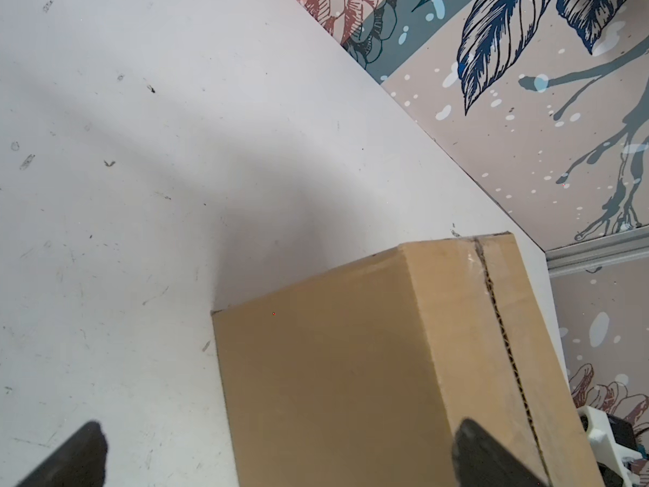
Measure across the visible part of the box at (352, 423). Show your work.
Actual size ~ 20.0 cm
Edge pixels: (233, 444), (567, 387)
Size in the image = sqrt((567 - 233)**2 + (444 - 387)**2) = 339 px
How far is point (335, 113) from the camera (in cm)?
44.5
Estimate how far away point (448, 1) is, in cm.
47.9
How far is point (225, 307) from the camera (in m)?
0.28
